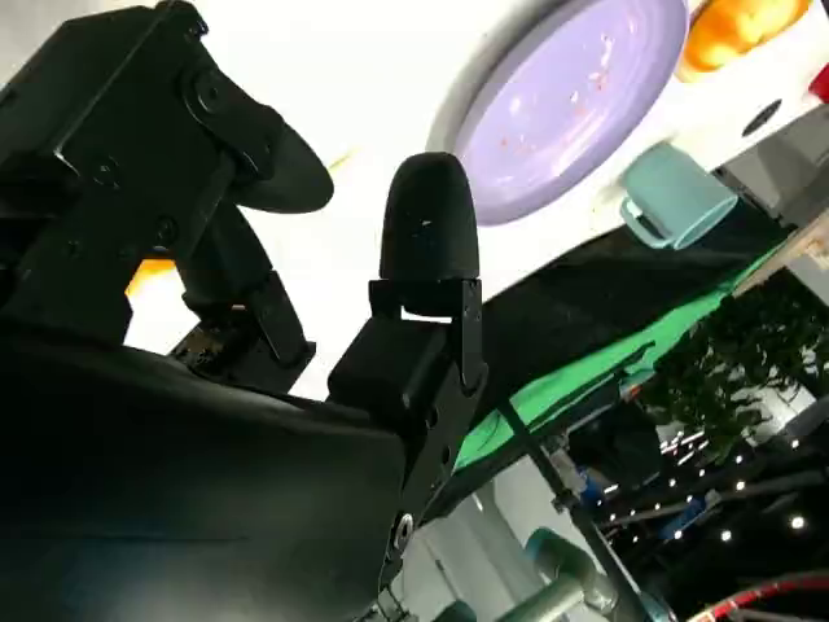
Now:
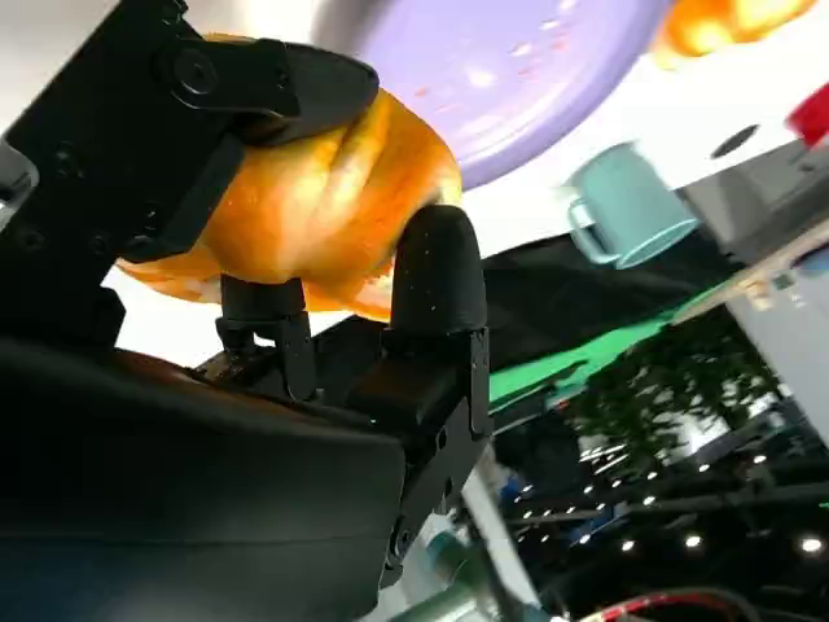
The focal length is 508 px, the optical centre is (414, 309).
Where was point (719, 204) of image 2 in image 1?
[762, 172]
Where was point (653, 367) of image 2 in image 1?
[720, 344]
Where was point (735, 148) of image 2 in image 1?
[763, 123]
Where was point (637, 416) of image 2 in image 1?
[713, 397]
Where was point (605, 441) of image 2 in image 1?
[682, 429]
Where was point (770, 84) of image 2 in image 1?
[784, 68]
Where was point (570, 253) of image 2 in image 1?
[623, 245]
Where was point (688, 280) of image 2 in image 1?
[742, 250]
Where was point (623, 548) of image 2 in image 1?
[722, 538]
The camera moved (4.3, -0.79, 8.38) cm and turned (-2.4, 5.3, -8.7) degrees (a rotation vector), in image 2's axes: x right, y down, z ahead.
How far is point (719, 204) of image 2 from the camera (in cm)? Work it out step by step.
Same point in image 1: (762, 172)
Lens distortion: small
Without the rotation = (762, 172) rotated by (2.4, -5.3, 8.7) degrees = (717, 206)
Shift in x = 717 - 719 = -2 px, too small to triangulate
Depth: about 135.5 cm
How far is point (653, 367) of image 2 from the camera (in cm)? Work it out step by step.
Same point in image 1: (720, 344)
Lens distortion: small
Without the rotation = (720, 344) rotated by (2.4, -5.3, 8.7) degrees = (652, 362)
Shift in y = 362 - 367 = -5 px, too small to triangulate
Depth: about 210.7 cm
